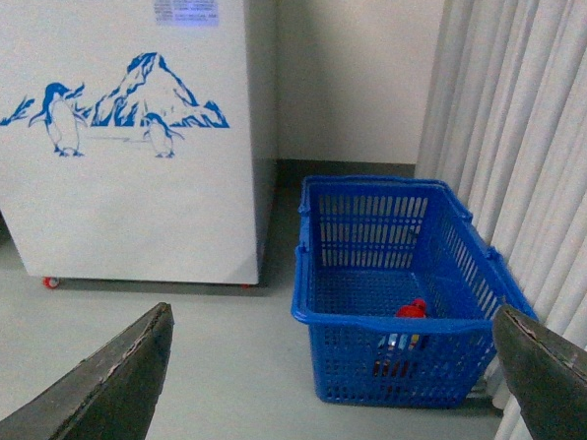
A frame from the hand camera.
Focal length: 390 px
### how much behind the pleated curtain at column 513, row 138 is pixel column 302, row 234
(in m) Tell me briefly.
0.116 meters farther.

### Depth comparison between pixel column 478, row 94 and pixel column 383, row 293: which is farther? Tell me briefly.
The more distant is pixel column 383, row 293.

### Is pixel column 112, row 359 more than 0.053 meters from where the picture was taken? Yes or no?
Yes

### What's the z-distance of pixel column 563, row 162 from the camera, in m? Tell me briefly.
That's 0.490 meters.

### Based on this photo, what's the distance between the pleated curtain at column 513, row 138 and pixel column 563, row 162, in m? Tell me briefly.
Just about 0.121 meters.

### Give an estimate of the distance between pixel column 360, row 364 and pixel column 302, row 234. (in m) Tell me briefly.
That's roughly 0.244 meters.

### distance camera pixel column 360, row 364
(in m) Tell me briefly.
That's 0.632 meters.

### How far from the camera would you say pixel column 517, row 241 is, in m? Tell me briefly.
Looks like 0.601 meters.

